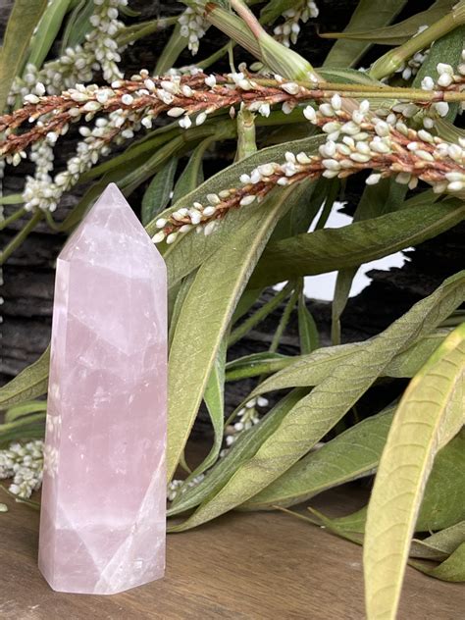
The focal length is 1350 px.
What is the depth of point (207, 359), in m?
0.287
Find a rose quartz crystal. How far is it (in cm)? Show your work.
Pixel: (107, 407)
Opposite edges: (98, 593), (113, 186)
Size in pixels = sqrt((113 - 98)^2 + (593 - 186)^2) = 407 px
Physical size ≈ 8.0 cm
Depth = focal length * physical size / size in pixels = 1350 * 8.0 / 407 = 26.5 cm
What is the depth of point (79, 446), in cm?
26.5
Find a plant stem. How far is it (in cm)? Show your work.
Pixel: (284, 319)
Opposite edges: (271, 352), (297, 286)
Size in pixels = sqrt((297 - 271)^2 + (352 - 286)^2) = 71 px
Physical size ≈ 1.9 cm
Depth = focal length * physical size / size in pixels = 1350 * 1.9 / 71 = 36.1 cm
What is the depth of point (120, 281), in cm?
26.4
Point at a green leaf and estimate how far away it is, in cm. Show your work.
Pixel: (213, 321)
Opposite edges: (168, 472), (272, 195)
Size in pixels = sqrt((272 - 168)^2 + (472 - 195)^2) = 296 px
Physical size ≈ 6.4 cm
Depth = focal length * physical size / size in pixels = 1350 * 6.4 / 296 = 29.2 cm
